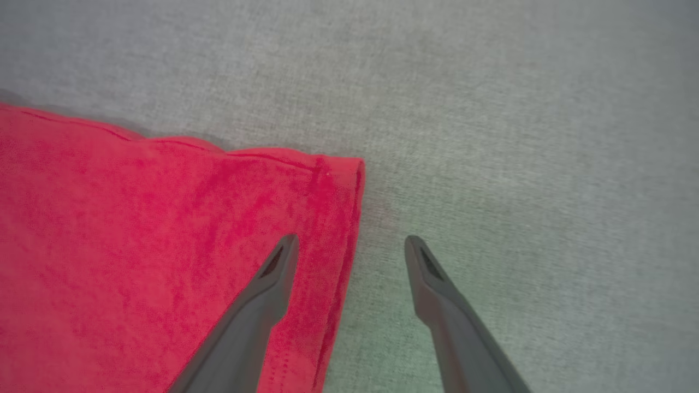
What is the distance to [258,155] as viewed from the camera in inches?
4.90

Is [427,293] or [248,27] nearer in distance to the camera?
[427,293]

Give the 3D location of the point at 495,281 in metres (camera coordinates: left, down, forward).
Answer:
(-0.071, 0.042, 0.130)

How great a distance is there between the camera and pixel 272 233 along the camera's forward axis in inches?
4.72

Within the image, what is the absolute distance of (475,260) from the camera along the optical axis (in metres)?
0.130

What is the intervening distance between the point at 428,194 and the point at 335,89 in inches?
2.76

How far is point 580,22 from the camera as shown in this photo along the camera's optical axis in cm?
15.9

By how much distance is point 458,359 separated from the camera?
0.064 meters

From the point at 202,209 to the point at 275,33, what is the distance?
0.096 metres

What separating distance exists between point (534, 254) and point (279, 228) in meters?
0.125

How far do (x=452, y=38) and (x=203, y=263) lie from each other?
170 millimetres

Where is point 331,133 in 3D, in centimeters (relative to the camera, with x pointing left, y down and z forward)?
(0.8, -3.0, 13.3)

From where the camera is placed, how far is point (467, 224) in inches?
5.21

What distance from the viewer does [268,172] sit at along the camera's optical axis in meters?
0.123

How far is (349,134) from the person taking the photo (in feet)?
0.437

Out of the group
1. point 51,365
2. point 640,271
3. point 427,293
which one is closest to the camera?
point 427,293

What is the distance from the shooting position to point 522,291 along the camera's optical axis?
131 millimetres

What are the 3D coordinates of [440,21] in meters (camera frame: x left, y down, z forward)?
(-0.051, -0.097, 0.149)

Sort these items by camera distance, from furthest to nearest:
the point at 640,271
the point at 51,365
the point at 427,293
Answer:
the point at 640,271 > the point at 51,365 > the point at 427,293

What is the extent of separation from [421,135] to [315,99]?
5.6 centimetres

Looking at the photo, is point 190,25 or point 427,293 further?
point 190,25

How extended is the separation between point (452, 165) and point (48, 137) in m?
0.191

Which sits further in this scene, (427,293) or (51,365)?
(51,365)
